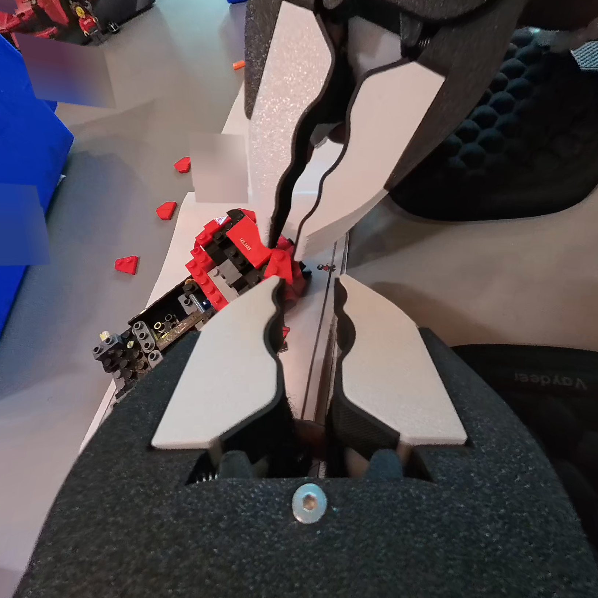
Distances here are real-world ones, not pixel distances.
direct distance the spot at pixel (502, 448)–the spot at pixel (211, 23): 522 mm.
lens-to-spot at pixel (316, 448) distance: 113 mm.
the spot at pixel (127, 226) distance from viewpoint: 244 mm.
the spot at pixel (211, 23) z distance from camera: 380 mm.
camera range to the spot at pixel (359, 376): 77 mm.
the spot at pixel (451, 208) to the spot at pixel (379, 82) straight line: 92 mm.
